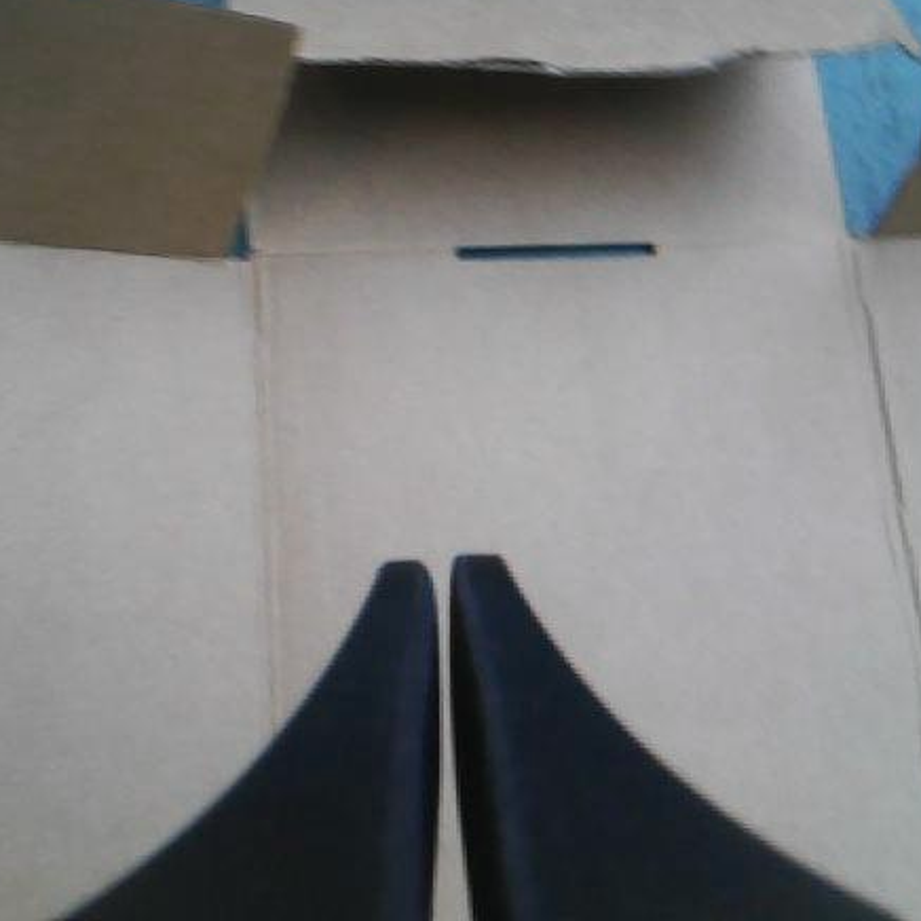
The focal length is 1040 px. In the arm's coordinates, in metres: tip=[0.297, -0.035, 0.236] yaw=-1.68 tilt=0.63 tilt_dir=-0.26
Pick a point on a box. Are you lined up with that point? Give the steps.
Box: pixel (136, 472)
Spot straight below the gripper: (372, 638)
Gap right in the picture ~ -0.064 m
Gap up in the picture ~ 0.046 m
Picture right, in the arm's axes = (cos(yaw), sin(yaw)) = (cos(-1.68), sin(-1.68)) = (-0.109, -0.994)
Picture up, in the arm's axes = (-sin(yaw), cos(yaw)) = (0.994, -0.109)
Move = gap right * picture right + gap up * picture up = -0.064 * (-0.109, -0.994) + 0.046 * (0.994, -0.109) = (0.053, 0.059) m
Goal = tip + move = (0.297, -0.035) + (0.053, 0.059) = (0.350, 0.024) m
Length of the move = sqrt(0.053**2 + 0.059**2) = 0.079 m
Lined up (within 0.02 m)? 0.079 >= 0.02, so no
